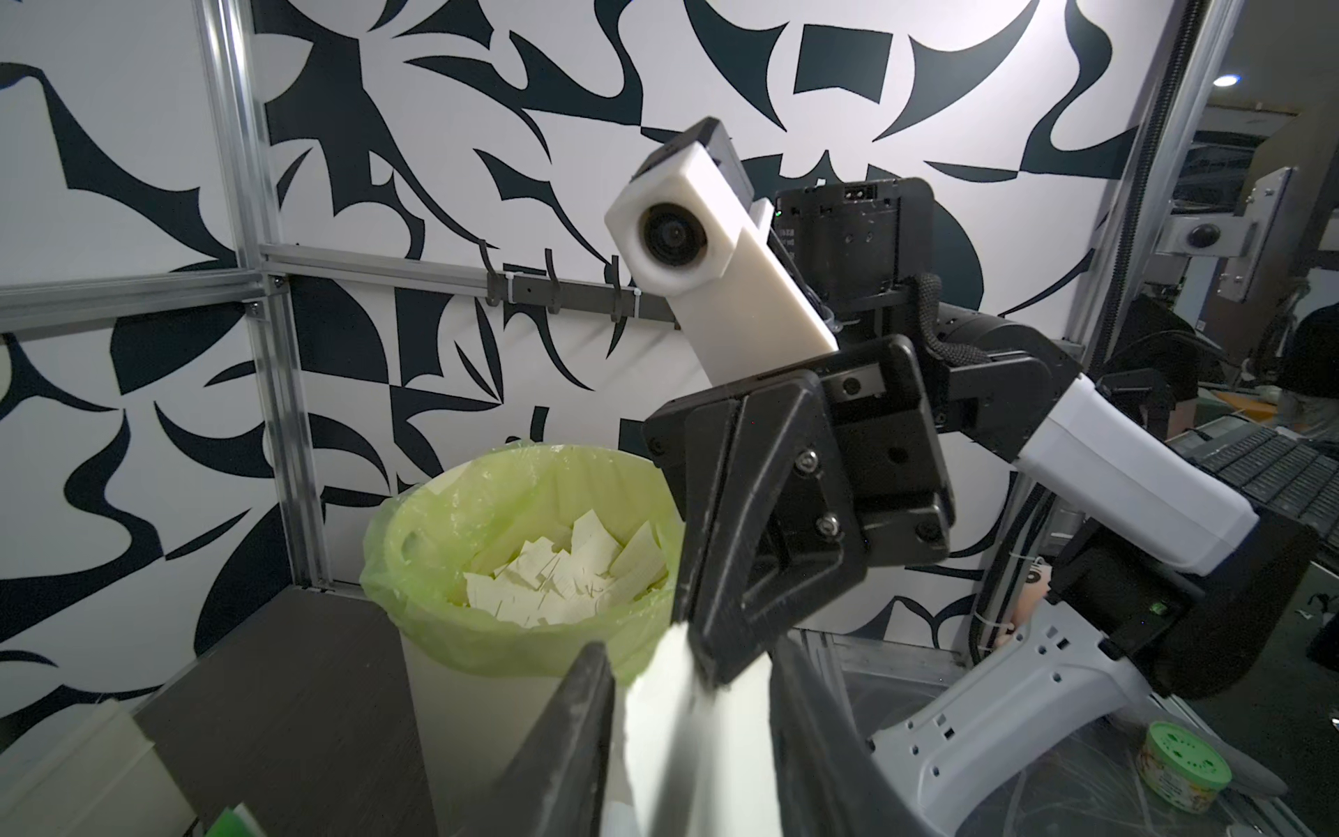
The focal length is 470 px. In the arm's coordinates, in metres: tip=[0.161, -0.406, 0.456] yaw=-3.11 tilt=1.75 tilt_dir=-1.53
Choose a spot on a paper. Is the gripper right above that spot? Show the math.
Paper: at (673, 739)
Where the gripper would land: (680, 698)
Gap right in the picture ≈ -0.001 m
Gap up in the picture ≈ -0.004 m
Picture right, in the arm's axes = (cos(yaw), sin(yaw)) = (cos(-3.11), sin(-3.11)) = (-1.000, -0.032)
Picture up, in the arm's axes = (-sin(yaw), cos(yaw)) = (0.032, -1.000)
Move = gap right * picture right + gap up * picture up = -0.001 * (-1.000, -0.032) + (-0.004) * (0.032, -1.000) = (0.001, 0.004) m
Target = tip + move = (0.161, -0.406) + (0.001, 0.004) = (0.162, -0.402) m
Distance to move = sqrt(0.001^2 + 0.004^2) = 0.004 m
Lined up (within 0.02 m)? 0.004 < 0.02, so yes
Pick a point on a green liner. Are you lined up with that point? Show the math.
Green liner: at (506, 506)
Where the gripper would land: (680, 698)
Gap right in the picture ≈ -0.169 m
Gap up in the picture ≈ 0.363 m
Picture right, in the arm's axes = (cos(yaw), sin(yaw)) = (cos(-3.11), sin(-3.11)) = (-1.000, -0.032)
Picture up, in the arm's axes = (-sin(yaw), cos(yaw)) = (0.032, -1.000)
Move = gap right * picture right + gap up * picture up = -0.169 * (-1.000, -0.032) + 0.363 * (0.032, -1.000) = (0.181, -0.358) m
Target = tip + move = (0.161, -0.406) + (0.181, -0.358) = (0.342, -0.764) m
Distance to move = sqrt(0.181^2 + (-0.358)^2) = 0.401 m
Lined up (within 0.02 m)? 0.401 >= 0.02, so no
